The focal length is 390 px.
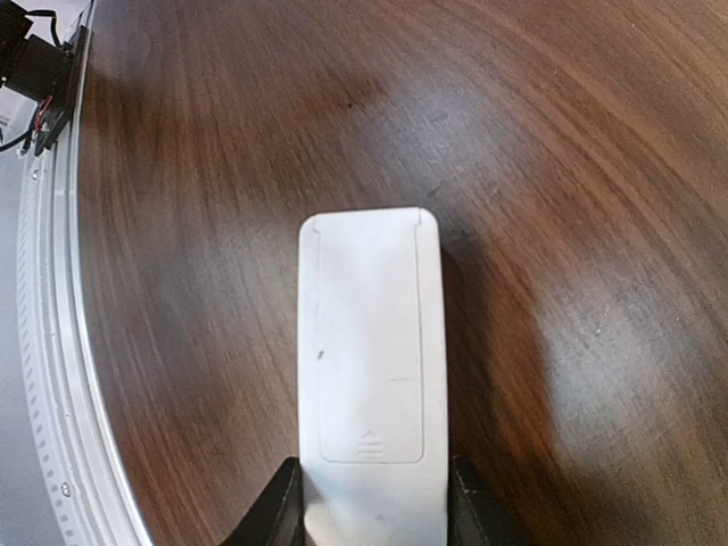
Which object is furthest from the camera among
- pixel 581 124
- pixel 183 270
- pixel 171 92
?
pixel 171 92

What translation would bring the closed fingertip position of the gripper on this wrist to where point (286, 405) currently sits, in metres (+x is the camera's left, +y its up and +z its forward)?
(0.029, 0.010, 0.028)

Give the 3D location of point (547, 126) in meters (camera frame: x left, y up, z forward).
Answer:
(-0.054, 0.044, 0.103)

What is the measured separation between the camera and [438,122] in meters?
0.12

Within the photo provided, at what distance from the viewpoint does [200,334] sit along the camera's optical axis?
141mm

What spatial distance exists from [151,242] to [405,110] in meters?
0.13

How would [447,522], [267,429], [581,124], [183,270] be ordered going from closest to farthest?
[447,522] < [581,124] < [267,429] < [183,270]

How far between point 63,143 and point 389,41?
306mm

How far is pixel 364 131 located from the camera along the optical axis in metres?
0.13

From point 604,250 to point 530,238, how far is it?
0.02 m

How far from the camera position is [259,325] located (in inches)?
5.11

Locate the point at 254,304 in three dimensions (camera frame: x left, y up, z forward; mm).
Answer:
(41, -12, 132)

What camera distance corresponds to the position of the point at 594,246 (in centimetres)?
9.3

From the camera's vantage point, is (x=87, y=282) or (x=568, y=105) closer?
(x=568, y=105)

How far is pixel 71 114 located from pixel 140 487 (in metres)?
0.32

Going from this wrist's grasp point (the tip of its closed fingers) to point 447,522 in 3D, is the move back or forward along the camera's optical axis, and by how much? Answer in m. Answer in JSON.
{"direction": "back", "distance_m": 0.017}

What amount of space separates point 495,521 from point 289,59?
0.582ft

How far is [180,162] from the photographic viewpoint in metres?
0.17

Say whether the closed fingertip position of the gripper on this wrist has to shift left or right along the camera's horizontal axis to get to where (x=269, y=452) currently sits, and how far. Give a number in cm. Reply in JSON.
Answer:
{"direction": "left", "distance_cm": 3.6}

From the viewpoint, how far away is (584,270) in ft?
0.30

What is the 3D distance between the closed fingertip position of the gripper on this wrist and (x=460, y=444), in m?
0.03

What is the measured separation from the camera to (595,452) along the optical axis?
0.08 metres

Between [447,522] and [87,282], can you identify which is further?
[87,282]

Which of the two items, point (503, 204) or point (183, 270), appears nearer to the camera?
point (503, 204)

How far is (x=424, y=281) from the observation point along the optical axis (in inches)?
3.50

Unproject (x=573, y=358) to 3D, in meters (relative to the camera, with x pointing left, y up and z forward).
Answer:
(-0.054, -0.023, 0.090)

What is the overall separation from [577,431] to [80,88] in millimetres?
441
